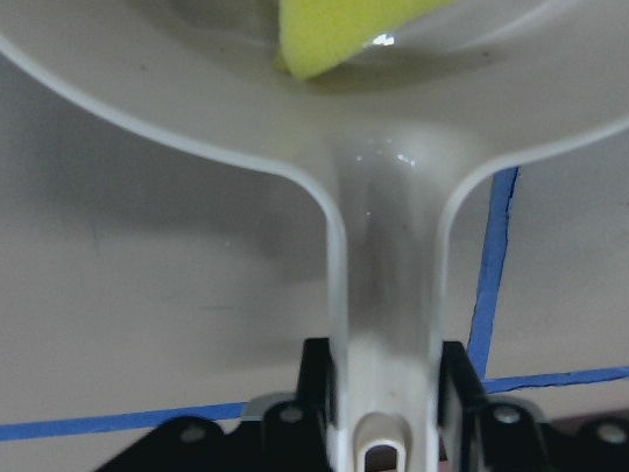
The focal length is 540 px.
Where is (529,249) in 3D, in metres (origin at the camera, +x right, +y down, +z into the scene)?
(0.087, 0.006, 0.215)

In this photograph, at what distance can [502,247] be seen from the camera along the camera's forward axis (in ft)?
0.697

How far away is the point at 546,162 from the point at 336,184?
0.108 m

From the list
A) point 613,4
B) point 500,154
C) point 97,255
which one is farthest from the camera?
point 97,255

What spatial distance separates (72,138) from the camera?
0.178 metres

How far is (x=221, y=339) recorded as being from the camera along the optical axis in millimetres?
218

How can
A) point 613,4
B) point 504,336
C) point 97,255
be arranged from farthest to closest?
point 504,336
point 97,255
point 613,4

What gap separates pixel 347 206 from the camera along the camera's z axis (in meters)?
0.139

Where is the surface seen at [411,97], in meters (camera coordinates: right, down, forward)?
(0.028, -0.039, 0.152)

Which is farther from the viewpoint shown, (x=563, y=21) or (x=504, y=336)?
(x=504, y=336)

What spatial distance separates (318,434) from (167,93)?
0.080 metres

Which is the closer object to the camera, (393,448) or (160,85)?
(160,85)

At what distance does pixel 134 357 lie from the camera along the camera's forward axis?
0.218m

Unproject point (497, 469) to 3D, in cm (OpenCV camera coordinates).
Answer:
(2.8, 3.6, 8.2)

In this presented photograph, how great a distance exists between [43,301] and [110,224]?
4.1 cm

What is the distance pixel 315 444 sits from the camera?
9.0cm

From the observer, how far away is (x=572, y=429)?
26.0 centimetres

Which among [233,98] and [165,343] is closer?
[233,98]

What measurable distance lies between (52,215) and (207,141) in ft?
0.340

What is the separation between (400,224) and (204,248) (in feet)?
0.284

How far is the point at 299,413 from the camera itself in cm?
9.8

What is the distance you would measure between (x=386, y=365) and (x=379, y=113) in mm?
68

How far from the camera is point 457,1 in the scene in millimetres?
159
